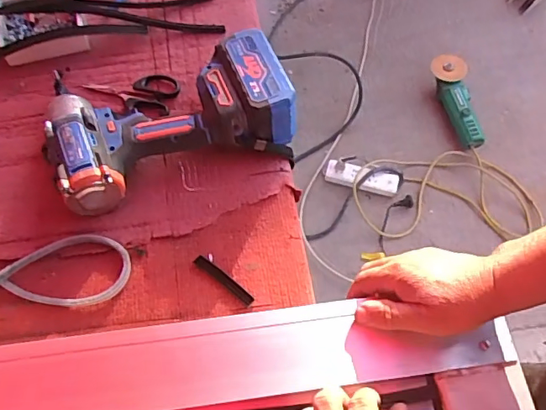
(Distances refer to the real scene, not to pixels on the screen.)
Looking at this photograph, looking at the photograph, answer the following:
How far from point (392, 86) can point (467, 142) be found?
10.57 inches

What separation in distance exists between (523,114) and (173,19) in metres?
1.18

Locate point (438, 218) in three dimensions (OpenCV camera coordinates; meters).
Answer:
(0.431, 0.036, 1.322)

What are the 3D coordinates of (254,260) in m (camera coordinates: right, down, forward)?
(-0.019, 0.055, 0.508)

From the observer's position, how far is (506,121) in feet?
4.76

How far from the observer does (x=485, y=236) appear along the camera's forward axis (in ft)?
4.29

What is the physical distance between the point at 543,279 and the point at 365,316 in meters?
0.14

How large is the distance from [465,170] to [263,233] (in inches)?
39.88

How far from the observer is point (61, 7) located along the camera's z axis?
0.61 m

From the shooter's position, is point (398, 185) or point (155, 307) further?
point (398, 185)

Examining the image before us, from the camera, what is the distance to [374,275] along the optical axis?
0.45m

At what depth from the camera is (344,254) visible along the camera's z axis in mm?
1257

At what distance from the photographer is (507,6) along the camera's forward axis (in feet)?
5.55

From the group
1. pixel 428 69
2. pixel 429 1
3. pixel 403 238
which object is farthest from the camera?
pixel 429 1

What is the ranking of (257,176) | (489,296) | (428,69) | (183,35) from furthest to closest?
1. (428,69)
2. (183,35)
3. (257,176)
4. (489,296)

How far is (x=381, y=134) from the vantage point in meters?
1.44

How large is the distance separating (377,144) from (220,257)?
1002mm

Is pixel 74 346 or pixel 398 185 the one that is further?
pixel 398 185

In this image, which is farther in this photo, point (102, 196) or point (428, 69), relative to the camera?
point (428, 69)

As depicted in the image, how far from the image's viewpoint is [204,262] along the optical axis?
49.9 cm

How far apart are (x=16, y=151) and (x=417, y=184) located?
1034mm

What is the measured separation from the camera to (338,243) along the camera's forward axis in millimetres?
1268

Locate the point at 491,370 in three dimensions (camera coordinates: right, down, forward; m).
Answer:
(0.187, 0.141, 0.434)
